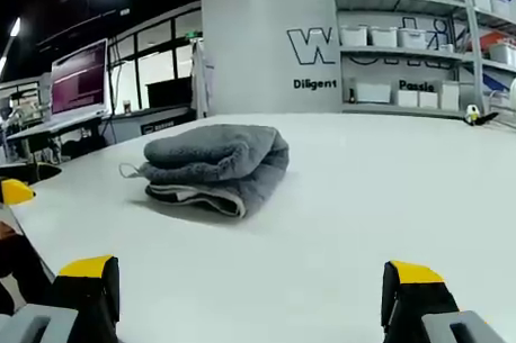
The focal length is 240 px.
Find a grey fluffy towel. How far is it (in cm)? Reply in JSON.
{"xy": [225, 167], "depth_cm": 24.7}
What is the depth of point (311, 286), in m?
0.154
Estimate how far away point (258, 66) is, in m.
2.745
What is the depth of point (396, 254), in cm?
16.5
